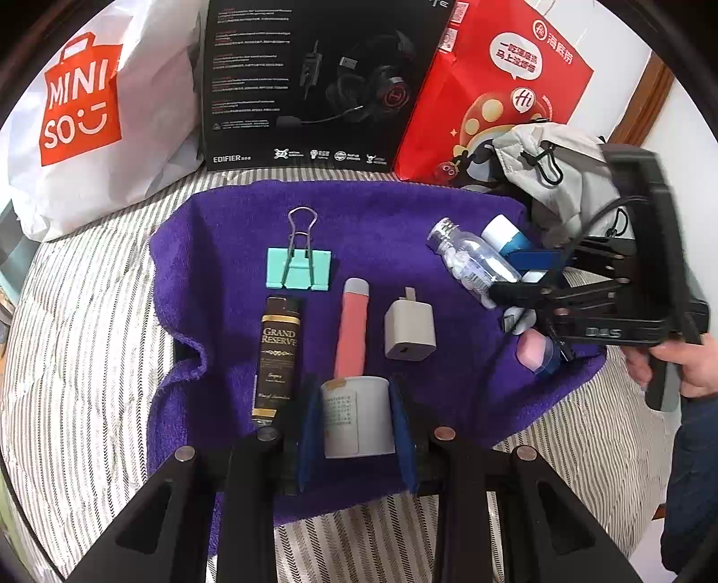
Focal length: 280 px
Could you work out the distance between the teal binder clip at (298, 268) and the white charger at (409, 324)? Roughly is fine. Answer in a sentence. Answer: The straight-line distance between the teal binder clip at (298, 268) and the white charger at (409, 324) is 8 cm.
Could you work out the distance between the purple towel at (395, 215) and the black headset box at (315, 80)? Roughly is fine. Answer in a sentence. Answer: The straight-line distance between the purple towel at (395, 215) and the black headset box at (315, 80) is 15 cm.
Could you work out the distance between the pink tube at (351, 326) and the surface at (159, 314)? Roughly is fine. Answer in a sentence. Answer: The straight-line distance between the pink tube at (351, 326) and the surface at (159, 314) is 11 cm.
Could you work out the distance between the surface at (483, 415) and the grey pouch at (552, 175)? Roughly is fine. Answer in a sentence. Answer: The straight-line distance between the surface at (483, 415) and the grey pouch at (552, 175) is 25 cm.
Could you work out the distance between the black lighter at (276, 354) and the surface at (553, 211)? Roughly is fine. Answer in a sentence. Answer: The straight-line distance between the black lighter at (276, 354) and the surface at (553, 211) is 30 cm.
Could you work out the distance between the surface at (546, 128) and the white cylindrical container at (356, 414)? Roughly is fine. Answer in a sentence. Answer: The straight-line distance between the surface at (546, 128) and the white cylindrical container at (356, 414) is 31 cm.
